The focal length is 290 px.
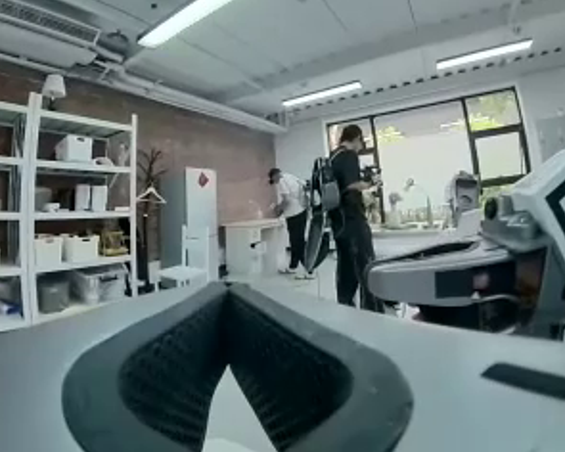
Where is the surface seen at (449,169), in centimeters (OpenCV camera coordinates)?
(281.6, -81.5, 466.7)

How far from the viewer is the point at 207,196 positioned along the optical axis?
11.404ft

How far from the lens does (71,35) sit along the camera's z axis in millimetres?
1692

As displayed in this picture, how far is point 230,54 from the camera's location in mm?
3017

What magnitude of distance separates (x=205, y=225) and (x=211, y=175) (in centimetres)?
62.7

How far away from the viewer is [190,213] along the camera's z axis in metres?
3.264

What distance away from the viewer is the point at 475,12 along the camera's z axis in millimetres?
2365

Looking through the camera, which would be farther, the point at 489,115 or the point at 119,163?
the point at 489,115

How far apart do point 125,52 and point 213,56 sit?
1076 mm

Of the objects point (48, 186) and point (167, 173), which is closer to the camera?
point (48, 186)

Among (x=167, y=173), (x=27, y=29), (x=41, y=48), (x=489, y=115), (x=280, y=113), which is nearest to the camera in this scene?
(x=27, y=29)

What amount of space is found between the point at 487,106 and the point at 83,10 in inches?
229.83

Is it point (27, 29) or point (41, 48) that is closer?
point (27, 29)

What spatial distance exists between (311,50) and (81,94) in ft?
9.134

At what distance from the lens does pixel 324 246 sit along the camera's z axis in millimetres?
2280

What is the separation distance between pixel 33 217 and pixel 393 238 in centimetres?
292.3

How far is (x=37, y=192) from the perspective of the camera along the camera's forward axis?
6.574 feet

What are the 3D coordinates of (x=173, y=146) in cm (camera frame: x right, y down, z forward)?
(-147.4, -104.8, 364.1)

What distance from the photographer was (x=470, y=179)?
299.7 centimetres

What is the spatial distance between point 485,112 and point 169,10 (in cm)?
499.4

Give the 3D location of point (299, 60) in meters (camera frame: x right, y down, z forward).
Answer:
(0.292, -2.097, 3.356)

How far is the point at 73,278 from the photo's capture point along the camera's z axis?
228.6cm

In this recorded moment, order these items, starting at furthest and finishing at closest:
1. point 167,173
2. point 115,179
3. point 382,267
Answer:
1. point 167,173
2. point 115,179
3. point 382,267
